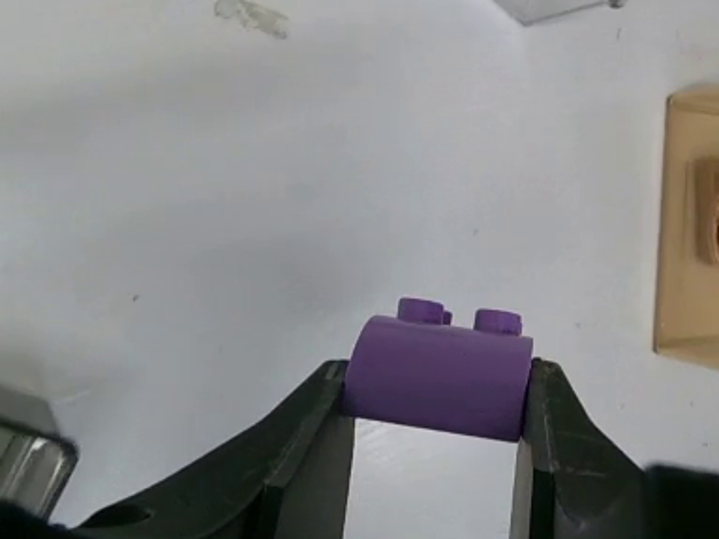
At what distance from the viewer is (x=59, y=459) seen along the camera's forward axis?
28.9cm

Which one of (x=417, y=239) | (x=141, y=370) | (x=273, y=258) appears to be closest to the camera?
(x=141, y=370)

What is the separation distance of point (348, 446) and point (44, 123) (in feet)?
0.724

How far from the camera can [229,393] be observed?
318 mm

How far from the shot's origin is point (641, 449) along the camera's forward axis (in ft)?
1.403

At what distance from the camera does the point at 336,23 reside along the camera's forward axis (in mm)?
326

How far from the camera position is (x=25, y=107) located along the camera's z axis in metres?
0.278

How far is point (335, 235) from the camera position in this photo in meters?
0.333

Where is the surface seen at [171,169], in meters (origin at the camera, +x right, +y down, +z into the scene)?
(-0.073, -0.039, 0.301)

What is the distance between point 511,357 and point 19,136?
21.9 cm

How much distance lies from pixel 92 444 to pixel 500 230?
0.210 m

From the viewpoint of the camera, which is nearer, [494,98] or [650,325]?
[494,98]

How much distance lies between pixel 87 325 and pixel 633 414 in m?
0.304

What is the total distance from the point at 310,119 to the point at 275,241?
0.180 feet

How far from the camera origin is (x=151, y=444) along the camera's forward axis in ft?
1.000

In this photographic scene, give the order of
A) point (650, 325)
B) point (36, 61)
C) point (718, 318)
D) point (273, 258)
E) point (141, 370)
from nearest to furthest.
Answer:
1. point (36, 61)
2. point (141, 370)
3. point (273, 258)
4. point (718, 318)
5. point (650, 325)

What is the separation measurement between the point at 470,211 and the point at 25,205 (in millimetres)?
194

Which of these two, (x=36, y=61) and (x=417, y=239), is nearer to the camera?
(x=36, y=61)

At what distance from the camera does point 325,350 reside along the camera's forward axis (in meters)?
0.335

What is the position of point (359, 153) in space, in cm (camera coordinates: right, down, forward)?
(0.1, -5.2, 33.5)

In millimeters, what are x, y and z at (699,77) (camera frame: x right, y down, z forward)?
(203, -115, 427)

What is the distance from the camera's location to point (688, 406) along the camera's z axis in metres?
0.443
